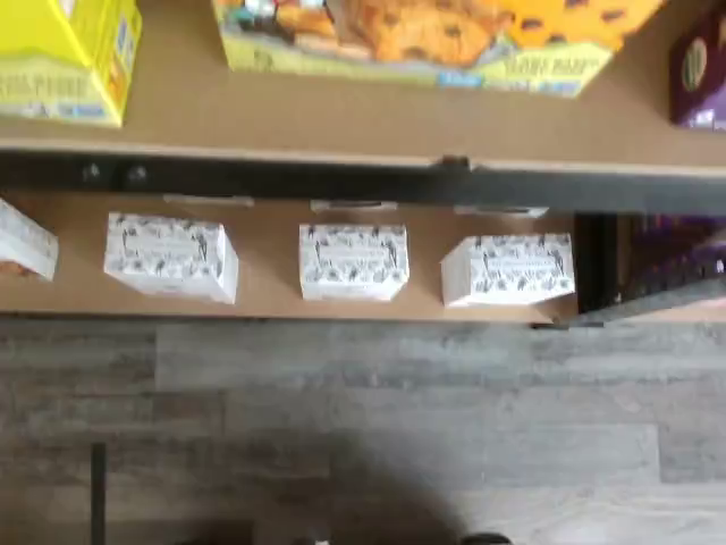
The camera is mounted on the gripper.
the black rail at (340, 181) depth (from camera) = 32.0 cm
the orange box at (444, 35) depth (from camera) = 25.5 cm
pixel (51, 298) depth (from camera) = 90.4 cm
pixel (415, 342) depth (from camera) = 101.1 cm
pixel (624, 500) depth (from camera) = 100.3 cm
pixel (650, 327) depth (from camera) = 104.6 cm
